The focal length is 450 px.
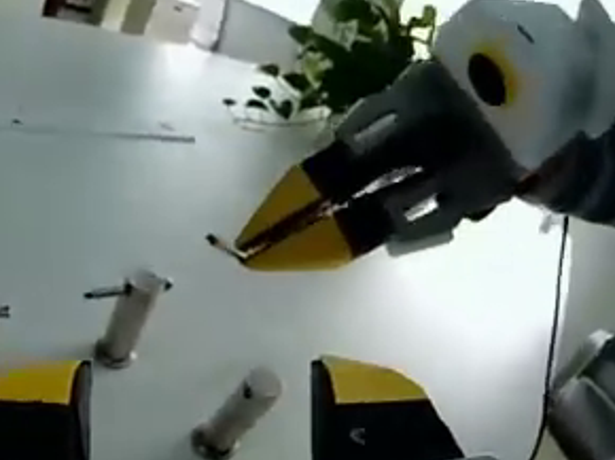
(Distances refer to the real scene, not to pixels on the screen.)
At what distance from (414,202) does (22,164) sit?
13.53 inches

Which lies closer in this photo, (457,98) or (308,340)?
(457,98)

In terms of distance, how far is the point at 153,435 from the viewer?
0.22 metres

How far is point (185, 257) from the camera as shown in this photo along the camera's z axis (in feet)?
1.22

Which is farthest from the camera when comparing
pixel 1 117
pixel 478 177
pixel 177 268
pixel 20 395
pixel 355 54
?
pixel 355 54

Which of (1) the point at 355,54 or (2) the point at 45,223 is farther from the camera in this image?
(1) the point at 355,54

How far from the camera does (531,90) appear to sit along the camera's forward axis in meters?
0.15

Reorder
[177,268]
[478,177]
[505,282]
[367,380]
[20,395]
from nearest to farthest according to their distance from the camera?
[20,395] → [367,380] → [478,177] → [177,268] → [505,282]

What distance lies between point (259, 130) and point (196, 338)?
1.851ft

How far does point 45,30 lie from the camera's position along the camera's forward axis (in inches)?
29.13

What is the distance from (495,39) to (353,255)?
10.8cm

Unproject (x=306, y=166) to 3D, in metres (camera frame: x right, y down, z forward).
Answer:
(0.000, -0.029, 0.206)

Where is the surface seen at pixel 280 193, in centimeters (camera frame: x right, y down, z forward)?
(-1.2, -1.6, 20.4)

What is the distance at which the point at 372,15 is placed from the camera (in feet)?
2.68

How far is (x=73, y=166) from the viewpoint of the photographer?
394 millimetres

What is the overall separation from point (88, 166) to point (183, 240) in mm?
131

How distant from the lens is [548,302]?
31.78 inches

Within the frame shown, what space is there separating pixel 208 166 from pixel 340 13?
1.645ft

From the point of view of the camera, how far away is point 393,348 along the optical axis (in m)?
0.41

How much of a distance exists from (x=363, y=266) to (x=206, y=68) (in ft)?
2.45

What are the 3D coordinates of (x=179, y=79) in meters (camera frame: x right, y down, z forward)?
(-0.251, -0.302, 0.839)

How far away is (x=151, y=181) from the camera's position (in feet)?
1.48

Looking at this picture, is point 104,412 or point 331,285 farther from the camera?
point 331,285
